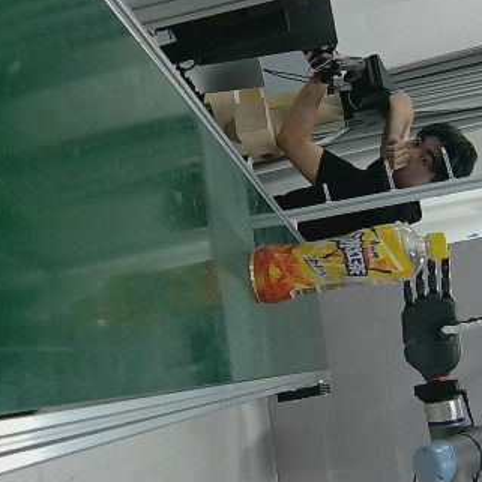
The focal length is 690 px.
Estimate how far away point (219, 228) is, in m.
0.673
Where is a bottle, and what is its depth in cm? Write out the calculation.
Position in the image: (389, 253)
Opposite edges: (344, 236), (353, 282)
Size in the image = sqrt((353 - 344)**2 + (282 - 236)**2) = 47 px
True size ~ 5.8 cm
Depth = focal length * true size / size in the image = 690 * 5.8 / 47 = 85.1 cm
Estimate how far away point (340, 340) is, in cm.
173.0
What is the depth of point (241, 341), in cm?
69.2
